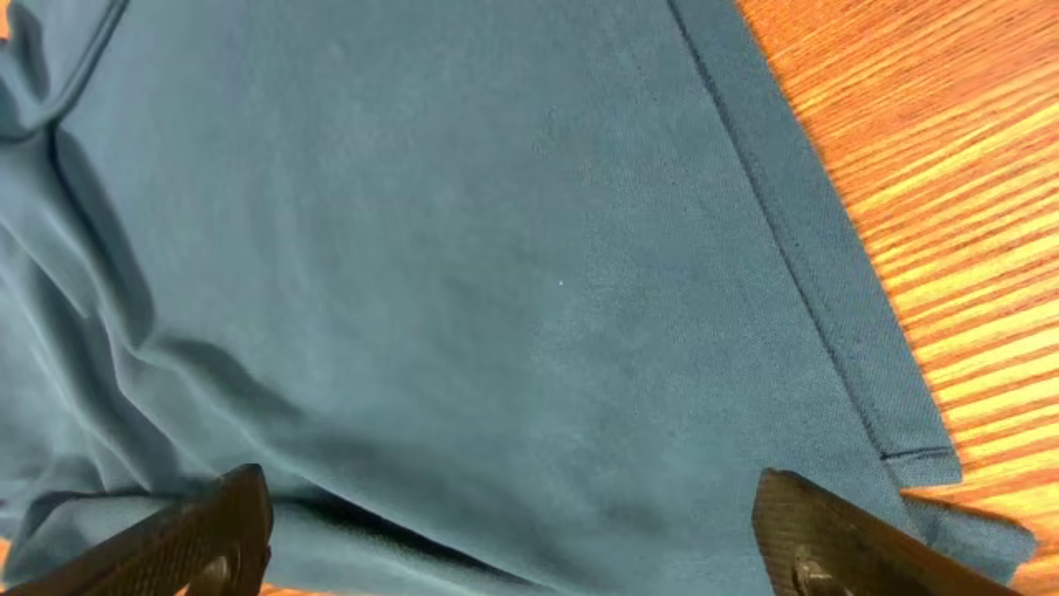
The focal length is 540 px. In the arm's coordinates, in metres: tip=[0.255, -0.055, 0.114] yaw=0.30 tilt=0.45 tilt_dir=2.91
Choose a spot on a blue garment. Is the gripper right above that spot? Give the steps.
Blue garment: at (436, 262)
Where the gripper would land: (650, 325)
Error right in the image: about -0.098 m
Error up in the image: about 0.019 m
Image right, in the arm's axes = (cos(yaw), sin(yaw)) = (cos(0.30), sin(0.30)) = (0.955, 0.296)
Image up, in the arm's axes = (-sin(yaw), cos(yaw)) = (-0.296, 0.955)
Move = error right * image right + error up * image up = -0.098 * (0.955, 0.296) + 0.019 * (-0.296, 0.955) = (-0.099, -0.011) m
New position = tip + move = (0.255, -0.055) + (-0.099, -0.011) = (0.156, -0.066) m
Distance to move = sqrt((-0.099)^2 + (-0.011)^2) = 0.100 m
Lined up (within 0.02 m)? 0.100 >= 0.02, so no
